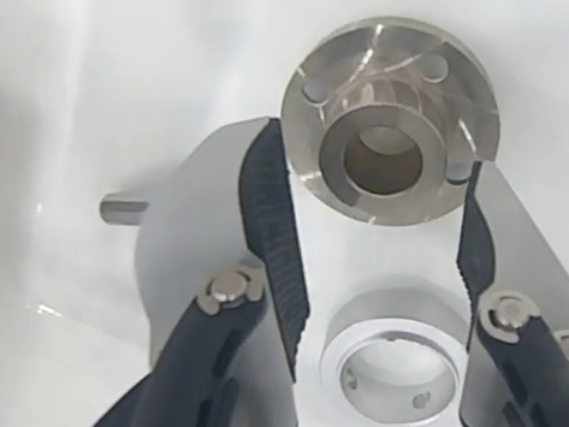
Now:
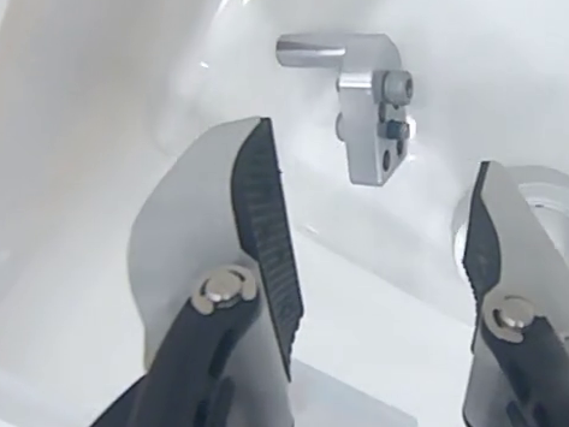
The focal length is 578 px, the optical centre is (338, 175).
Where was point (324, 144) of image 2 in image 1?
hidden
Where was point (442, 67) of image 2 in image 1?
hidden
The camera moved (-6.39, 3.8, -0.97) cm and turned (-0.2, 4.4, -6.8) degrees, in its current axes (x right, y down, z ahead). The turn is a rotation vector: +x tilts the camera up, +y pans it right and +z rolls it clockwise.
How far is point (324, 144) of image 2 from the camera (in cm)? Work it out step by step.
Match in image 1: hidden, so can't triangulate
Depth by eye: about 19.5 cm
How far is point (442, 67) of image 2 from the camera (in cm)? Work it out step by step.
Match in image 1: hidden, so can't triangulate
Depth by eye: about 17.9 cm
